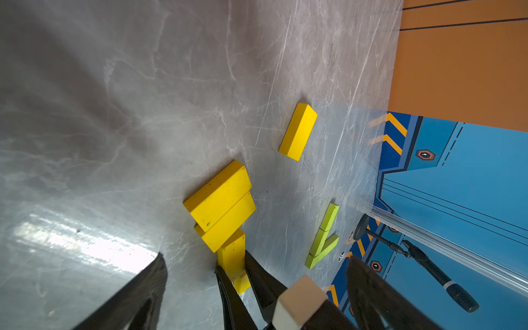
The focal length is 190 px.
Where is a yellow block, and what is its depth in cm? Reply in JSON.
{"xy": [305, 116], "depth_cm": 21.4}
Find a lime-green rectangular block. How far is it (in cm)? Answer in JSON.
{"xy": [312, 260], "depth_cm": 42.6}
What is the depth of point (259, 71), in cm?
16.5
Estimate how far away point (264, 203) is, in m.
0.238
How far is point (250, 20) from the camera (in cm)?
14.4
